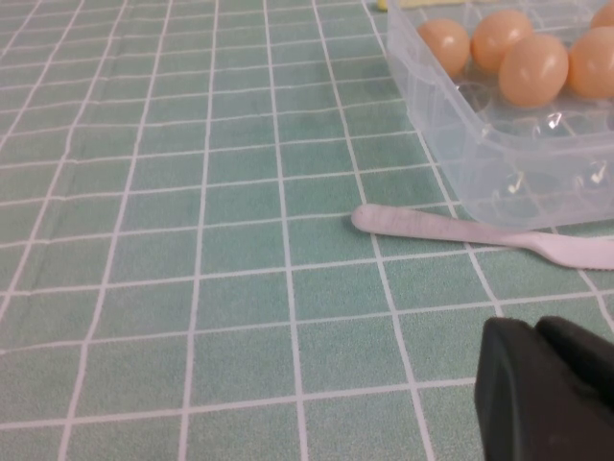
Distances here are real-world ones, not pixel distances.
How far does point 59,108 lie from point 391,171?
268 mm

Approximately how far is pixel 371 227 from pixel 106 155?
0.649ft

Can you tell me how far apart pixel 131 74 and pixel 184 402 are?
33.2 cm

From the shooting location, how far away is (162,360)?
269mm

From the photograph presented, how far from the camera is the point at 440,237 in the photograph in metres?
0.31

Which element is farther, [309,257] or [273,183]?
[273,183]

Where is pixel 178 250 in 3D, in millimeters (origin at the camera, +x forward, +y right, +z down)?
(324, -72, 7)

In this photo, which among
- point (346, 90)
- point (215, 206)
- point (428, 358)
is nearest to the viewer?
point (428, 358)

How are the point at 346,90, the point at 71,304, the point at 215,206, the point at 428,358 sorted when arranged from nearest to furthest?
1. the point at 428,358
2. the point at 71,304
3. the point at 215,206
4. the point at 346,90

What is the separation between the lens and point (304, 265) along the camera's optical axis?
30.8cm

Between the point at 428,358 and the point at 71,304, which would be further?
the point at 71,304

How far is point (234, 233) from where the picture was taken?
332 mm

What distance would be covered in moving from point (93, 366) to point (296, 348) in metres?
0.09

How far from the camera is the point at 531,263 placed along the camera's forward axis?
0.30m

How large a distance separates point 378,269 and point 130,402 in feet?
0.44

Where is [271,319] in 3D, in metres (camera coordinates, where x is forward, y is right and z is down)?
(0.282, -0.018, 0.040)

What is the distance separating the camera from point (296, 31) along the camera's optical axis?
0.54m

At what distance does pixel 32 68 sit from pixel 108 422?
1.257 feet

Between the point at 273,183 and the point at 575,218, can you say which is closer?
the point at 575,218

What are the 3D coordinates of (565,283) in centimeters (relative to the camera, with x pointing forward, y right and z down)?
(28.6, 12.5, 2.3)

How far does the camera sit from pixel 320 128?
40.9cm

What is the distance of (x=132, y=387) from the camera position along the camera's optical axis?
0.26 metres

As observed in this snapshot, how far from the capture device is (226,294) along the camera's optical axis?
0.973 feet
